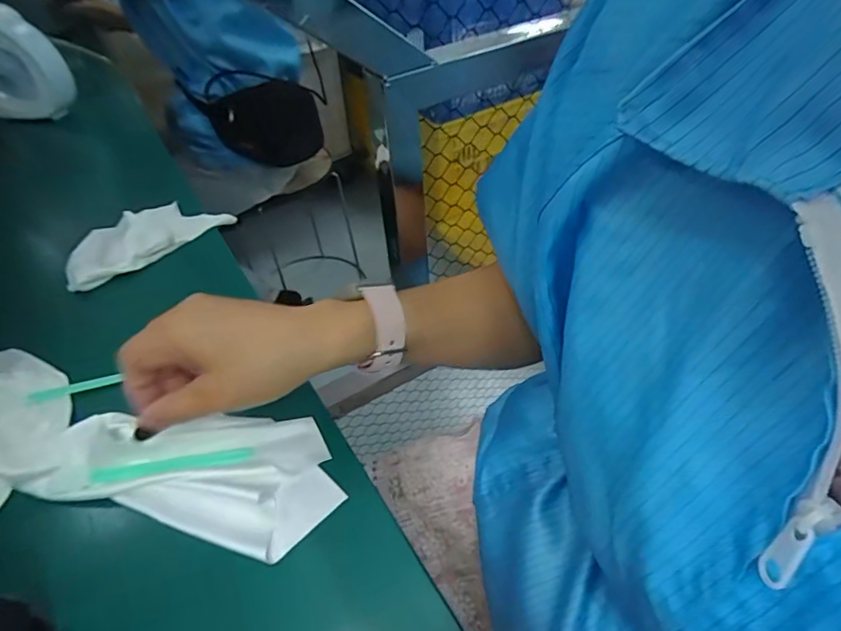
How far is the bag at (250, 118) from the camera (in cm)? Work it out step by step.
Opposite edges: (178, 87), (320, 120)
Real size ≈ 30.4 cm
Size in the image = sqrt((320 - 178)^2 + (120 - 87)^2) = 146 px
Focal length ≈ 500 px
Depth = focal length * real size / size in the image = 500 * 30.4 / 146 = 104.1 cm
